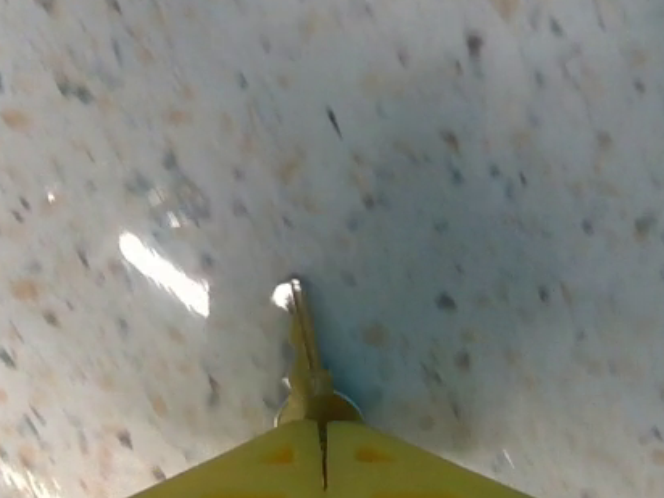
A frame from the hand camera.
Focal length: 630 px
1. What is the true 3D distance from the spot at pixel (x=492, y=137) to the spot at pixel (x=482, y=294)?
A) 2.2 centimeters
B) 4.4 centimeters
A) 2.2 centimeters
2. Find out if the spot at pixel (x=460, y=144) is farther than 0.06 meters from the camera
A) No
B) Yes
B) Yes
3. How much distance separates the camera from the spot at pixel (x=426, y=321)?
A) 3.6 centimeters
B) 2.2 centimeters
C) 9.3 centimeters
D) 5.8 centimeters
C) 9.3 centimeters
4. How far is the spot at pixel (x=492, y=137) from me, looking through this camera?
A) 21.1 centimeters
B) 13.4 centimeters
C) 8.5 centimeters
C) 8.5 centimeters
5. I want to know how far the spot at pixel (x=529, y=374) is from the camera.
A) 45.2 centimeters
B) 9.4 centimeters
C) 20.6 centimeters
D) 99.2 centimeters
B) 9.4 centimeters
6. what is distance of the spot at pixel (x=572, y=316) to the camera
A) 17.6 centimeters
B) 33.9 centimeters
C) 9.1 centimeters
C) 9.1 centimeters
